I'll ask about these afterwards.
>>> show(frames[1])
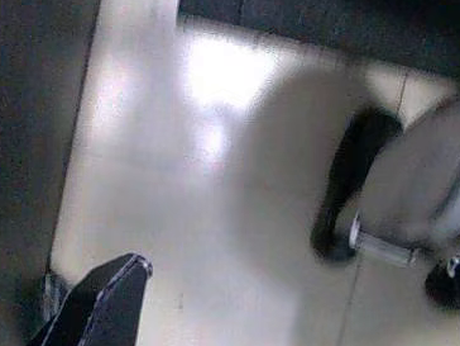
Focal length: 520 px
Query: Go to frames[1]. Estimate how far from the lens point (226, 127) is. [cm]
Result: 60.8
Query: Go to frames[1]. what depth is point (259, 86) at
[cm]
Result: 60.3
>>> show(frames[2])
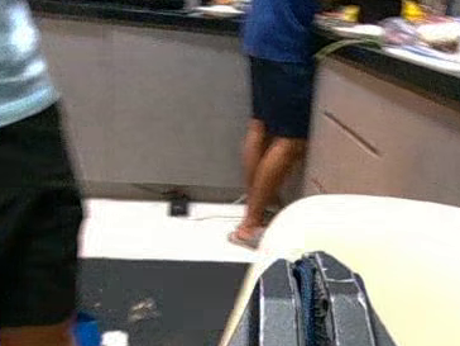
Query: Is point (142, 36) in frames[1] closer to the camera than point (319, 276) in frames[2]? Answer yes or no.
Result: No.
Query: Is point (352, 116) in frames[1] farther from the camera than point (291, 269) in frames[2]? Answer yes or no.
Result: Yes.
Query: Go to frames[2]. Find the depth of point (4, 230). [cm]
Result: 64.5
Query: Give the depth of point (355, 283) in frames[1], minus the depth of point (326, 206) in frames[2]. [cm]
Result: 12.7
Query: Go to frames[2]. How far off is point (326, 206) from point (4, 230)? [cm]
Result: 39.6
